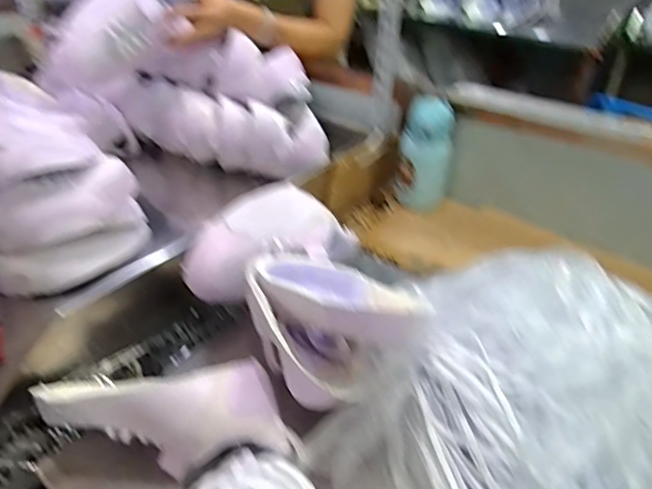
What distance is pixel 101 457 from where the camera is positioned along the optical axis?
497 millimetres

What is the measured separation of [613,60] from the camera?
7.557 feet

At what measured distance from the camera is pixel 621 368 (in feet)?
1.46

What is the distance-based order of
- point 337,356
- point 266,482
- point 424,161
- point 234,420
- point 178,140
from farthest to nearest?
point 178,140 > point 424,161 > point 337,356 > point 234,420 > point 266,482

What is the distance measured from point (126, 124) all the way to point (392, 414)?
0.83m

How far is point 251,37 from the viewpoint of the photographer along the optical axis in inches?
38.51

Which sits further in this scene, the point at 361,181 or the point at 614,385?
the point at 361,181

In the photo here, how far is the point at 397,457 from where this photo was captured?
1.476ft

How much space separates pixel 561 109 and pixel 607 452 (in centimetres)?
54.1

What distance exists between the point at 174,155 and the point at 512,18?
6.145 feet

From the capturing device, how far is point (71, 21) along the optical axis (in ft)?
2.60

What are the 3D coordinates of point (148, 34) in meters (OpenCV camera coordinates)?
(-0.298, -0.353, 0.866)

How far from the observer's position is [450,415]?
0.45 metres

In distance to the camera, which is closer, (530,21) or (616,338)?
(616,338)

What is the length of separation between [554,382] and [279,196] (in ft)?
1.18

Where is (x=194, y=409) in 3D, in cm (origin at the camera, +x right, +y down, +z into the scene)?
(-11.1, 13.9, 43.3)

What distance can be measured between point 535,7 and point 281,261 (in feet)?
7.22

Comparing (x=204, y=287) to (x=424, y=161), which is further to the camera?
(x=424, y=161)

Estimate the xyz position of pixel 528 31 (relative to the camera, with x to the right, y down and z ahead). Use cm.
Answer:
(90.7, -95.5, 230.3)

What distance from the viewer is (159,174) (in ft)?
3.57

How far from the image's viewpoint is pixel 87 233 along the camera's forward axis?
679mm

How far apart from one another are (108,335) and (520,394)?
44.0 cm

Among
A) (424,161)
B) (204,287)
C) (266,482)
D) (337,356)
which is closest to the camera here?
(266,482)
